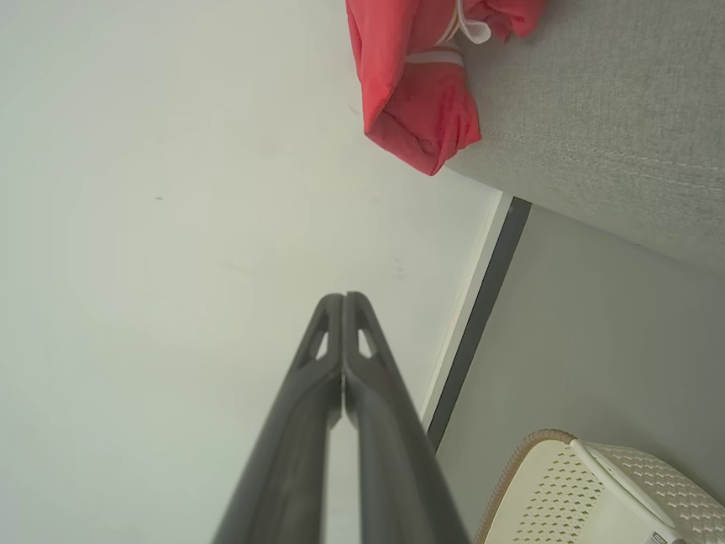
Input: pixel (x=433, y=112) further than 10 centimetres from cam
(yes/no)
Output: Yes.
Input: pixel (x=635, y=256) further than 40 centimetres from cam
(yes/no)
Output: Yes.
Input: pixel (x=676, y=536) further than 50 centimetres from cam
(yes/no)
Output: No.
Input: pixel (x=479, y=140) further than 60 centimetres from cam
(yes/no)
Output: No.
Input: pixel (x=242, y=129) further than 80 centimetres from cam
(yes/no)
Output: No.
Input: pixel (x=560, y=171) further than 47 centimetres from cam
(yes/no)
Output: No.
